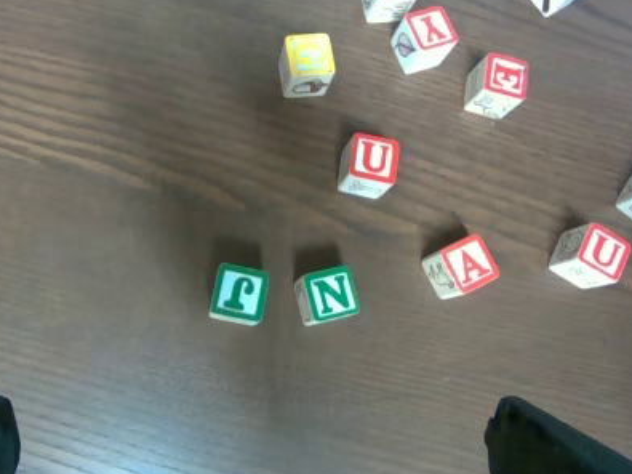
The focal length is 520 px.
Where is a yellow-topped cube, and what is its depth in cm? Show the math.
Location: (306, 66)
Edges: (308, 34), (308, 96)
Size in pixels = 96 − 34 = 62 px
True size ≈ 4.0 cm
Depth = focal length × true size / size in pixels = 520 × 4.0 / 62 = 33.5 cm
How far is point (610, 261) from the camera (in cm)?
32.9
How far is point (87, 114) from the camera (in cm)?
35.2
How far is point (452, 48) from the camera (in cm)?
36.3
